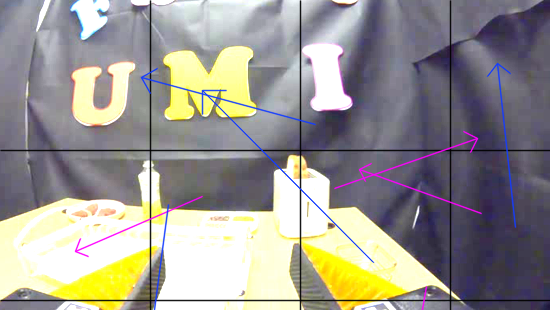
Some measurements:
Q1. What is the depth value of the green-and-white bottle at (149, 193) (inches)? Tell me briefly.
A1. 24.9 inches or so.

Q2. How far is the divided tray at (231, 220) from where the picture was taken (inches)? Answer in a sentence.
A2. The depth is 28.4 inches.

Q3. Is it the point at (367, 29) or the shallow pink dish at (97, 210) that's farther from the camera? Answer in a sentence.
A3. The point at (367, 29) is farther.

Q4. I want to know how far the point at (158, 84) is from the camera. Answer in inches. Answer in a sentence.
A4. It's about 33.4 inches away.

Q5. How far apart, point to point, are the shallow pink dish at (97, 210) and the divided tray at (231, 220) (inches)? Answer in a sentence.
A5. The distance is about 17.5 inches.

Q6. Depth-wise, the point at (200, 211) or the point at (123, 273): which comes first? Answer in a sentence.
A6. The closer one is the point at (123, 273).

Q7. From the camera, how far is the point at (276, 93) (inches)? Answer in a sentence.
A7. It's 35.4 inches away.

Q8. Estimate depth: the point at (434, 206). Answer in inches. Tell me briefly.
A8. 32.7 inches, roughly.

